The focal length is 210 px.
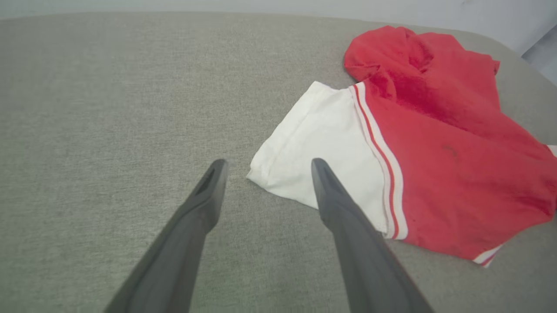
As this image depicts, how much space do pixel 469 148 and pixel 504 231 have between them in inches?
2.92

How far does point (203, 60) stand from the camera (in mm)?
251

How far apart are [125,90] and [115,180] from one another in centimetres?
10.1

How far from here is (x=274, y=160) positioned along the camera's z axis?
18.2 centimetres

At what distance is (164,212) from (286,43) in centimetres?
25.9

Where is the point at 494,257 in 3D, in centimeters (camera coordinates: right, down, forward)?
(19.7, 9.7, 17.7)

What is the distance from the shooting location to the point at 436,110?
224 millimetres

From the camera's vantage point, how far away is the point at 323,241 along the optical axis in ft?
0.531

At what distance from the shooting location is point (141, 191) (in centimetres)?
15.9

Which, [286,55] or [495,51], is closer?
[286,55]

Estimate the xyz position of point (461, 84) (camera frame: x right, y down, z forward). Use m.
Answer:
(0.213, -0.075, 0.233)

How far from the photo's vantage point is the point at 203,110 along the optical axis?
0.206m

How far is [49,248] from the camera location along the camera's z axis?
132mm

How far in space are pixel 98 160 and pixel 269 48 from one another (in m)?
0.229

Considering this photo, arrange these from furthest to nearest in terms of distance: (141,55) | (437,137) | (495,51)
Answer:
1. (495,51)
2. (141,55)
3. (437,137)

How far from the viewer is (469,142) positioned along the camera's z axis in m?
0.194

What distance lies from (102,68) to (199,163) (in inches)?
6.62

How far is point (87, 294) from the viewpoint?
0.410 ft

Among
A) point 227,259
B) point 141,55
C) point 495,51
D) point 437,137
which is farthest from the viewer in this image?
point 495,51

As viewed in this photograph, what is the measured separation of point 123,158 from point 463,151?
0.299 meters

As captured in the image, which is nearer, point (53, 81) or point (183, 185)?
point (183, 185)

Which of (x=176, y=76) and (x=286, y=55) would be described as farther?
(x=286, y=55)

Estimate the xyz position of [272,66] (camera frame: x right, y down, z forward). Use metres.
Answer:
(-0.005, -0.102, 0.258)
